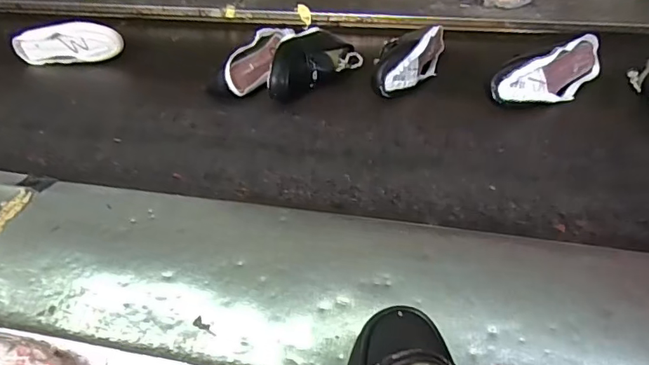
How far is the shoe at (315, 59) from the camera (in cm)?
91.9
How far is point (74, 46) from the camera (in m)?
1.035
